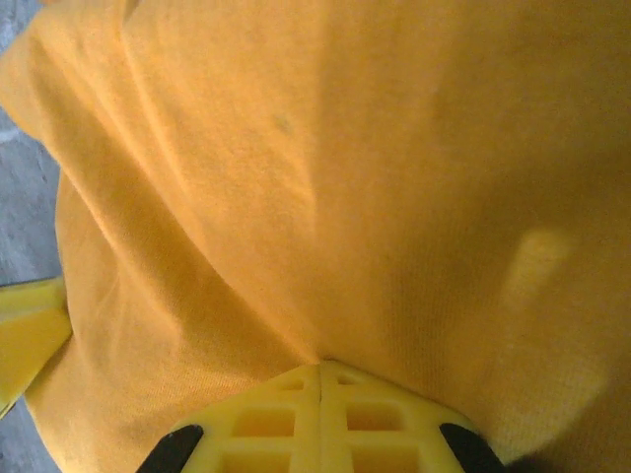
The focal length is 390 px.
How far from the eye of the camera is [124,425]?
0.146 m

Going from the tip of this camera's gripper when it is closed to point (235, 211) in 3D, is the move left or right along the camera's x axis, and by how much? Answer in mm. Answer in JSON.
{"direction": "left", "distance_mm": 25}

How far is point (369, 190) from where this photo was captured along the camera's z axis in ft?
0.284

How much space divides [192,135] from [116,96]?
2.19 inches

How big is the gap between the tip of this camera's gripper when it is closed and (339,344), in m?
0.011

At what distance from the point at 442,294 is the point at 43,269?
1.042 feet

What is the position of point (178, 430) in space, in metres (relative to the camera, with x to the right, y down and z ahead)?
(-0.023, 0.032, 0.063)

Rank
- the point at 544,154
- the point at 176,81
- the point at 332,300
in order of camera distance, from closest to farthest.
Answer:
1. the point at 544,154
2. the point at 332,300
3. the point at 176,81

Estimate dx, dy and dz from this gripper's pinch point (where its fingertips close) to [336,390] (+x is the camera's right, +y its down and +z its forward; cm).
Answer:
(0.3, -0.5, -1.7)

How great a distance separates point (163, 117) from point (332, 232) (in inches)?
3.00

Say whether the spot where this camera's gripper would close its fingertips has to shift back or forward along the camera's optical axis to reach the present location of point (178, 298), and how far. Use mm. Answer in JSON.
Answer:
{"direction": "forward", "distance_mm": 37}

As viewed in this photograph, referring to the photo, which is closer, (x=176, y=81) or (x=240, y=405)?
(x=240, y=405)

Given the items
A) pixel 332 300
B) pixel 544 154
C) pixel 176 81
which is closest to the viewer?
pixel 544 154

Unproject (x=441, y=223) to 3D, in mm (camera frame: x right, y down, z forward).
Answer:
(25, -3, 78)

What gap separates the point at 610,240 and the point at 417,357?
43 mm

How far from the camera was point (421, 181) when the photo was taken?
80 millimetres

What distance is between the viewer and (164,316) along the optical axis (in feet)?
0.430

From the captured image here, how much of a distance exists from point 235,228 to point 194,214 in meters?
0.022

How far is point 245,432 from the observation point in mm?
71

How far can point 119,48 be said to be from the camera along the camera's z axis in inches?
5.74

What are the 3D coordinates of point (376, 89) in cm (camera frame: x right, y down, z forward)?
(1.3, -3.2, 8.4)

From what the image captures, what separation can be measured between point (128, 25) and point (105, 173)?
5.9 centimetres

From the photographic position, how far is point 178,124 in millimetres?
124

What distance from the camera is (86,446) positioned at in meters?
0.166

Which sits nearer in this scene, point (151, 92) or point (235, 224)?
point (235, 224)

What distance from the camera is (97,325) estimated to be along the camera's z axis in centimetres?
16.3
